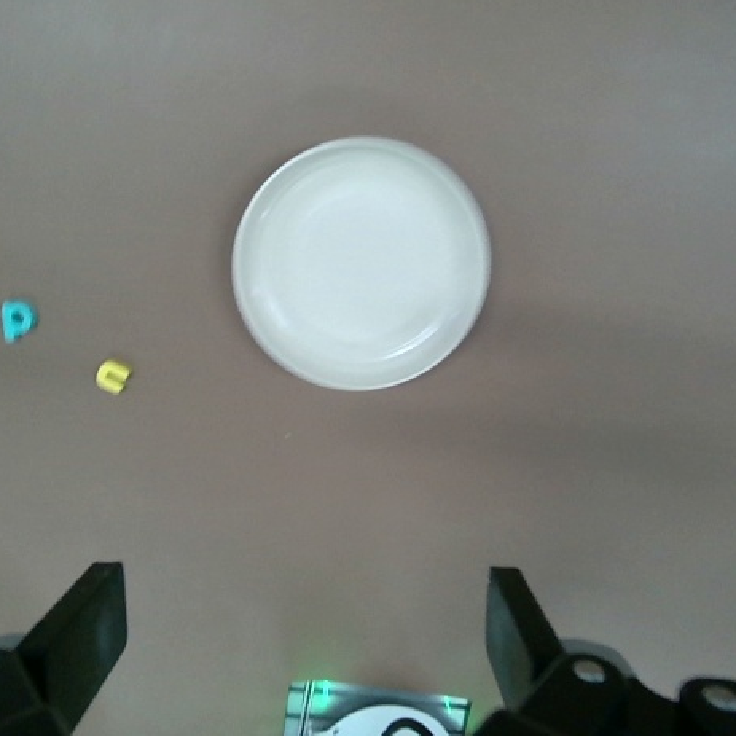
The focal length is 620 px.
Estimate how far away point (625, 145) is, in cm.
47.7
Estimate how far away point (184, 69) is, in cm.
45.9
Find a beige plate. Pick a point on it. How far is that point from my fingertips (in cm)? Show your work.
Where the fingertips would meet: pixel (312, 580), depth ≈ 16.4 cm
Beige plate: pixel (362, 263), depth ≈ 50.1 cm
Ahead = object depth − fingertip depth = 50.1 − 16.4 = 33.7 cm
Right of the fingertips ≈ 1.9 cm
Down from the fingertips ≈ -13.5 cm
Total distance = √(ahead² + right² + down²) = √(33.7² + 1.9² + (-13.5)²) = 36.4 cm
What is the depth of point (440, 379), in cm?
54.0
